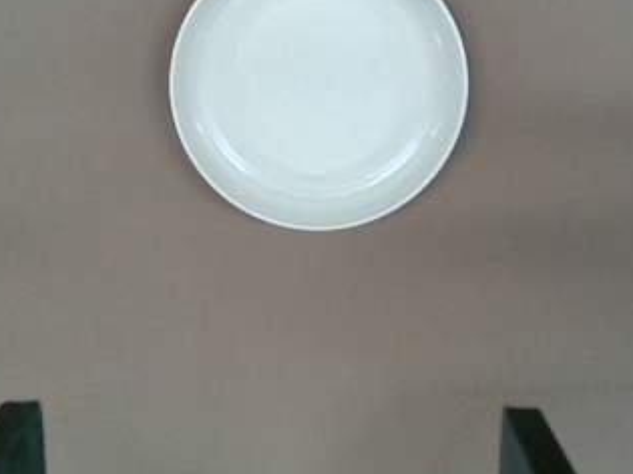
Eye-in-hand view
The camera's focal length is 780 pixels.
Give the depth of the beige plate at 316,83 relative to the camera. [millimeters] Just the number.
528
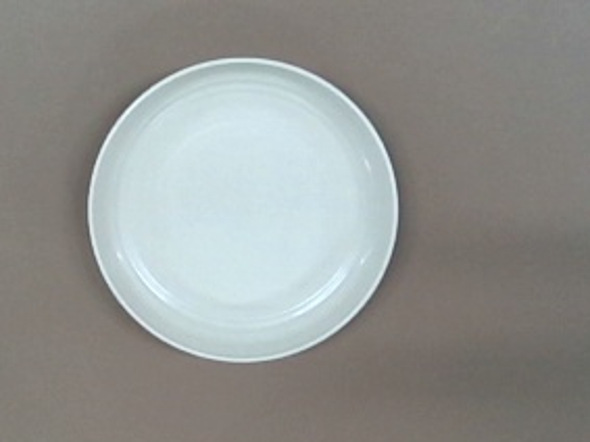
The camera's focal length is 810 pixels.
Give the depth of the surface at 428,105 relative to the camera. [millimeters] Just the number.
535
